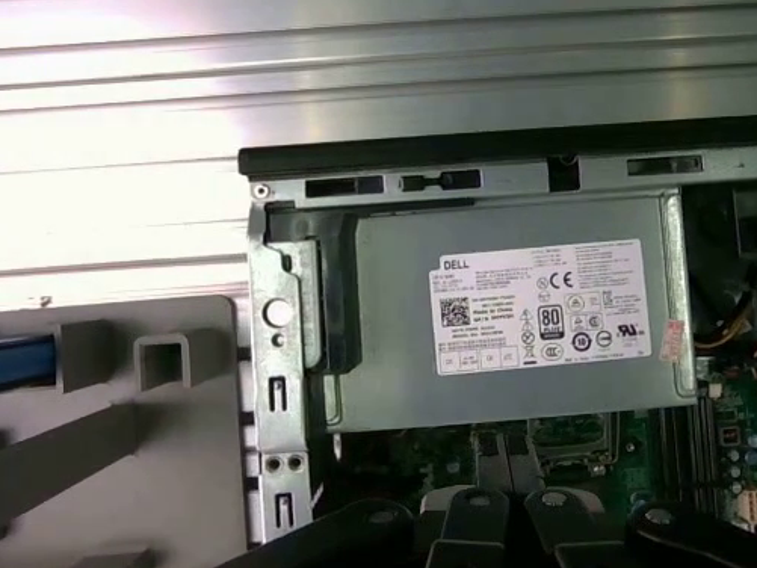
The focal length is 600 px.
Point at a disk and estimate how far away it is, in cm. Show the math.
Pixel: (17, 360)
Endpoints: (16, 339), (22, 387)
Size in the image = √((22 - 16)² + (387 - 339)²) = 48 px
Physical size ≈ 2.5 cm
Distance = focal length × physical size / size in the image = 600 × 2.5 / 48 = 31.2 cm
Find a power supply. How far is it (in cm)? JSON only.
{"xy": [392, 376], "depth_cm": 21.2}
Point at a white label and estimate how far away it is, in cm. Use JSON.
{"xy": [543, 307], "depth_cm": 21.5}
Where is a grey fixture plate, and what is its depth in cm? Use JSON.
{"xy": [150, 466], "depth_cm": 35.8}
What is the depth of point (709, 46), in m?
0.384
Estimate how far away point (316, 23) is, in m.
0.381
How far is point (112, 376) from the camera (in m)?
0.360
